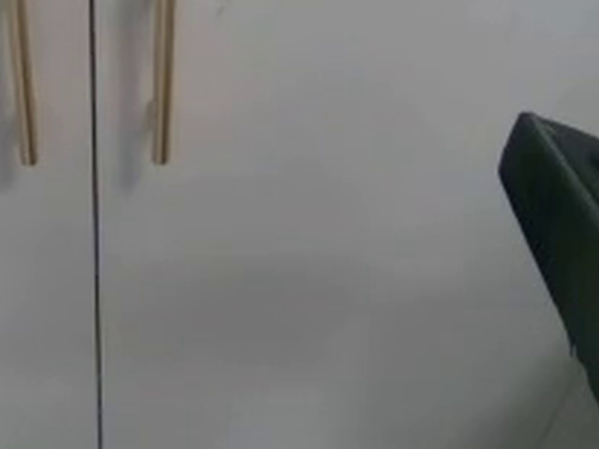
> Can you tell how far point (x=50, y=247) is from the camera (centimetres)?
The camera is 64.2 centimetres from point (x=50, y=247).
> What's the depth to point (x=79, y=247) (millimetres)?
It's 647 millimetres away.
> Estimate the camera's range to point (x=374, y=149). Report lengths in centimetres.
Roughly 62.4 centimetres.
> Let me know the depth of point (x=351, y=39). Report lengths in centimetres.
55.4 centimetres, roughly.
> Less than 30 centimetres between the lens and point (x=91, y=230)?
nope
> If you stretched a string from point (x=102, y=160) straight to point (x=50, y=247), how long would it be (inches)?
3.6 inches
